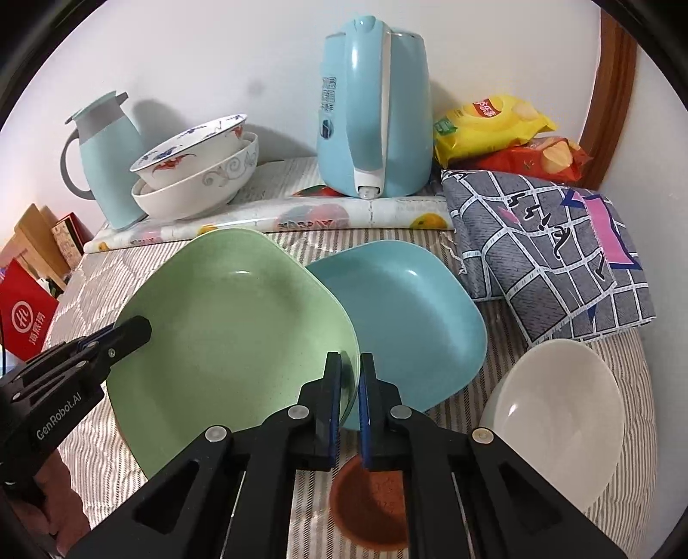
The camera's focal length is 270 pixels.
From the lens, the brown dish at column 370, row 512 is about 13 cm away.
The distance between the camera and the green plate at column 232, row 340 comes out to 15 cm.
With the point at column 341, row 452 set to zero depth, the point at column 402, row 322 sits at 5 cm.
The z-distance from the camera to the point at column 446, row 375 is 17 cm.
The point at column 310, row 492 is at a depth of 14 cm.
